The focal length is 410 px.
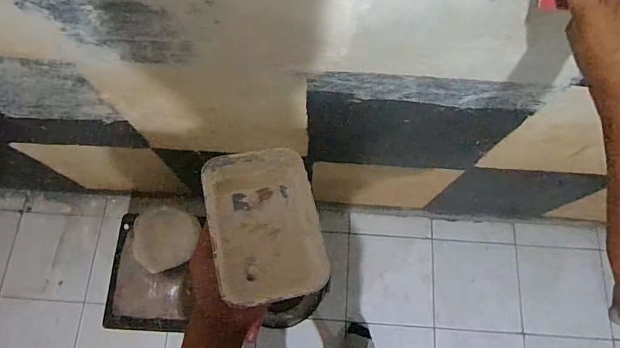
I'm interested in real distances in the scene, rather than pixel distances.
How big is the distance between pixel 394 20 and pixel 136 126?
616mm

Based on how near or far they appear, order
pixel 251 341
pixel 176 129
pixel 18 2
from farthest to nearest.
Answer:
1. pixel 251 341
2. pixel 176 129
3. pixel 18 2

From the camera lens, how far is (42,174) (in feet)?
4.785

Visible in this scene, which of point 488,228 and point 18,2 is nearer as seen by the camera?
point 18,2

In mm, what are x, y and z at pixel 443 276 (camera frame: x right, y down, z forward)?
(460, 355, 1433)

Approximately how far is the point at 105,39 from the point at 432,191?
1.045 meters

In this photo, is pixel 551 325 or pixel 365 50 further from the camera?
pixel 551 325

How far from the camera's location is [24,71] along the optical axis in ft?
2.272

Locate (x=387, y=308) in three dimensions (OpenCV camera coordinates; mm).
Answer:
(259, 449, 1387)

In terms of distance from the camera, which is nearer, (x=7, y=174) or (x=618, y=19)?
(x=618, y=19)

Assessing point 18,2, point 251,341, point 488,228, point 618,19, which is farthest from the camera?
point 488,228

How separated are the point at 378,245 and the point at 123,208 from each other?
903 millimetres

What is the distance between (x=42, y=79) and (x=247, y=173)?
463mm

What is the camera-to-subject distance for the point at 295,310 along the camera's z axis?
4.268 ft

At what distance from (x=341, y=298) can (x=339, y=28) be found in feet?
3.405

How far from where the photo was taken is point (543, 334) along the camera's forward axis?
4.463ft

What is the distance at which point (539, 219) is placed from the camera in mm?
1400

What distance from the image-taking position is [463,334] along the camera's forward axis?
138.3 cm

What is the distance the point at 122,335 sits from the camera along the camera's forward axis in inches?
54.64

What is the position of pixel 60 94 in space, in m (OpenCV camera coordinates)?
(-0.458, -0.147, 0.763)

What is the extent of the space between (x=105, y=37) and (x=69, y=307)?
3.582ft

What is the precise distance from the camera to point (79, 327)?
1.328 meters

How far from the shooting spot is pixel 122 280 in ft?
3.293
